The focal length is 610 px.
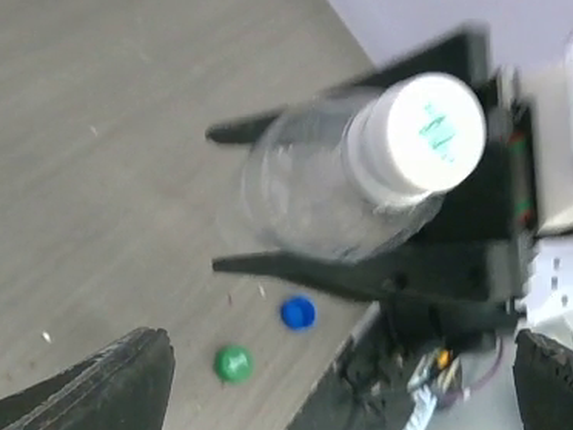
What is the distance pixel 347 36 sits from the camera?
2.494 ft

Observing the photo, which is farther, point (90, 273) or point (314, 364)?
point (314, 364)

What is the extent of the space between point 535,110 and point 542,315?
1.096 ft

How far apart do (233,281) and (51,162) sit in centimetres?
17.2

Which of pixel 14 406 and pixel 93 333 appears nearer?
pixel 14 406

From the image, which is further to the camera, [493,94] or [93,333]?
[93,333]

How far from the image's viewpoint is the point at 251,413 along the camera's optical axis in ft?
1.642

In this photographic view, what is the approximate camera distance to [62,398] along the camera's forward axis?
100 millimetres

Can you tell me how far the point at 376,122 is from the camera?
156 millimetres

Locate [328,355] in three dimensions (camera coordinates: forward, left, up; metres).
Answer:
(0.567, -0.040, -0.133)

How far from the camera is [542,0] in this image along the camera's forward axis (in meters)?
0.664

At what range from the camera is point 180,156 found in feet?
1.821

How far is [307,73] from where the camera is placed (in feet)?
2.270

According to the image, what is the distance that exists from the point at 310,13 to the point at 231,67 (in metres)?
0.159

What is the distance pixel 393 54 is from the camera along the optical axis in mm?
797

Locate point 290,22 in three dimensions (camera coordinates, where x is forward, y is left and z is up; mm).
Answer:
(707, -6, 216)

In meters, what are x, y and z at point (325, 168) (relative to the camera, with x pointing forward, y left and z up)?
(0.183, -0.012, 0.014)

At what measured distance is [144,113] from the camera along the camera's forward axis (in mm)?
550

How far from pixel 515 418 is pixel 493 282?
0.564 meters

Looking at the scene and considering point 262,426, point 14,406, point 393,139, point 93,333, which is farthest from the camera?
point 262,426

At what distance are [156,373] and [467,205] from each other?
5.51 inches

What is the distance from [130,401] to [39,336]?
345mm

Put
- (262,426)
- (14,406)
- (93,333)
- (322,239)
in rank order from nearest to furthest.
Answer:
(14,406), (322,239), (93,333), (262,426)
